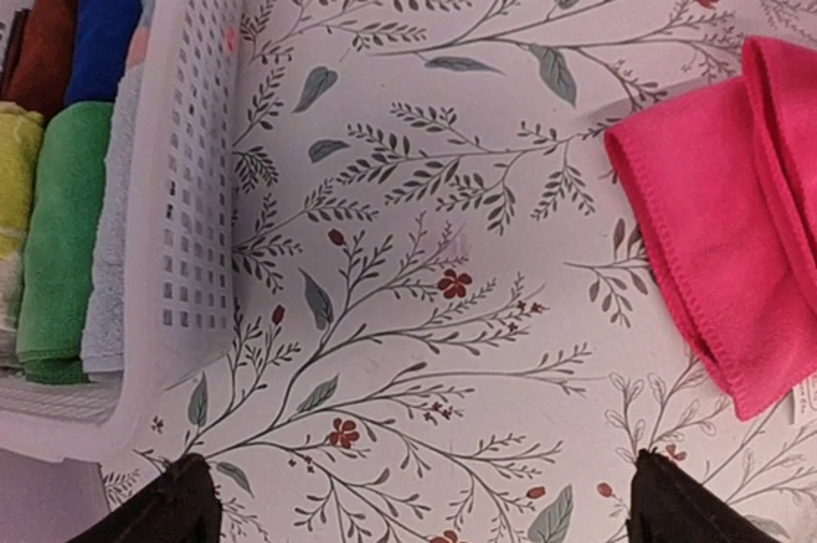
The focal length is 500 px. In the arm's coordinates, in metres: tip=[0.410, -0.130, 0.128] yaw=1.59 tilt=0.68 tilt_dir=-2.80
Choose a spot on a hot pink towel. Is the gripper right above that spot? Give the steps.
Hot pink towel: pixel (757, 176)
Going straight down, the gripper lands at: (494, 405)
Offset right in the image: about 0.125 m
Offset up in the image: about 0.096 m
Image right, in the arm's axes = (cos(yaw), sin(yaw)) = (cos(1.59), sin(1.59)) = (-0.019, 1.000)
Image up, in the arm's axes = (-sin(yaw), cos(yaw)) = (-1.000, -0.019)
Move = offset right * image right + offset up * image up = 0.125 * (-0.019, 1.000) + 0.096 * (-1.000, -0.019) = (-0.098, 0.123) m
Goal = tip + move = (0.410, -0.130) + (-0.098, 0.123) = (0.312, -0.007) m
Distance to move = sqrt((-0.098)^2 + 0.123^2) = 0.157 m
Lined up (within 0.02 m)? 0.157 >= 0.02, so no
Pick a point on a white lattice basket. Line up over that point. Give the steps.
White lattice basket: pixel (180, 292)
Going straight down, the gripper lands at: (494, 405)
Offset right in the image: about -0.118 m
Offset up in the image: about 0.046 m
Image right, in the arm's axes = (cos(yaw), sin(yaw)) = (cos(1.59), sin(1.59)) = (-0.019, 1.000)
Image up, in the arm's axes = (-sin(yaw), cos(yaw)) = (-1.000, -0.019)
Move = offset right * image right + offset up * image up = -0.118 * (-0.019, 1.000) + 0.046 * (-1.000, -0.019) = (-0.044, -0.119) m
Goal = tip + move = (0.410, -0.130) + (-0.044, -0.119) = (0.366, -0.249) m
Distance to move = sqrt((-0.044)^2 + (-0.119)^2) = 0.127 m
Lined up before the move (within 0.02 m)? 0.127 >= 0.02, so no
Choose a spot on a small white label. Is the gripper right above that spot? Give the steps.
Small white label: pixel (813, 396)
Going straight down, the gripper lands at: (494, 405)
Offset right in the image: about 0.151 m
Offset up in the image: about -0.006 m
Image right, in the arm's axes = (cos(yaw), sin(yaw)) = (cos(1.59), sin(1.59)) = (-0.019, 1.000)
Image up, in the arm's axes = (-sin(yaw), cos(yaw)) = (-1.000, -0.019)
Move = offset right * image right + offset up * image up = 0.151 * (-0.019, 1.000) + (-0.006) * (-1.000, -0.019) = (0.003, 0.151) m
Goal = tip + move = (0.410, -0.130) + (0.003, 0.151) = (0.413, 0.021) m
Distance to move = sqrt(0.003^2 + 0.151^2) = 0.151 m
Lined up (within 0.02 m)? 0.151 >= 0.02, so no
